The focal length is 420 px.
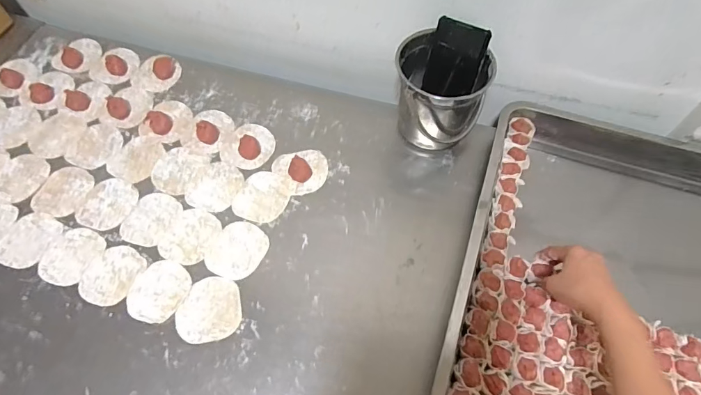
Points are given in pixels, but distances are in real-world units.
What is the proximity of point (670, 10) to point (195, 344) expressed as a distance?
0.713 metres

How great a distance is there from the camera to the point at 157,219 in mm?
610

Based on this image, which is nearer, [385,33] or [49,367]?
[49,367]

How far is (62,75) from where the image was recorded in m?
0.739

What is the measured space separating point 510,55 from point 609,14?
0.126m

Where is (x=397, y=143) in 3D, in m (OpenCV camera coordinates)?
(0.076, -0.085, 0.666)

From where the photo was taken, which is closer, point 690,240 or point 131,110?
point 690,240

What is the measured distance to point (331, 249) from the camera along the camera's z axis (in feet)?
1.914

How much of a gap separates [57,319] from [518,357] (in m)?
0.568

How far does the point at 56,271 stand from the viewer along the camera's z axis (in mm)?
578

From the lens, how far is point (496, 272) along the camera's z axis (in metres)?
0.532

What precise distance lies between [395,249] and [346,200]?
10.3cm

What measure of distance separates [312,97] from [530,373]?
51.9 cm

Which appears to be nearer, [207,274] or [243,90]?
[207,274]

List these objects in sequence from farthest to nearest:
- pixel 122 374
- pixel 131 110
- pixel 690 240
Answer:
pixel 131 110 → pixel 690 240 → pixel 122 374

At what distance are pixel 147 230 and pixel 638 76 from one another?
723 millimetres

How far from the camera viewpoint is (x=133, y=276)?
571 mm

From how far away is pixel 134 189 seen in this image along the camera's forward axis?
637 millimetres

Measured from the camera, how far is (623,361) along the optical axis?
358mm

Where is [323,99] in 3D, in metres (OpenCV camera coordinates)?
(-0.044, -0.165, 0.716)

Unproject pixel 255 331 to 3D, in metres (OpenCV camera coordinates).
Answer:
(-0.116, 0.166, 0.532)

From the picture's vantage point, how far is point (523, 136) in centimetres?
62.7

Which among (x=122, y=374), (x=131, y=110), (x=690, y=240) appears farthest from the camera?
(x=131, y=110)
